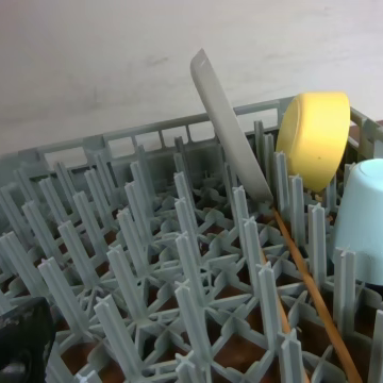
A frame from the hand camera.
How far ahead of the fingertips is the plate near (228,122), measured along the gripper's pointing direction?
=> 24.3 centimetres
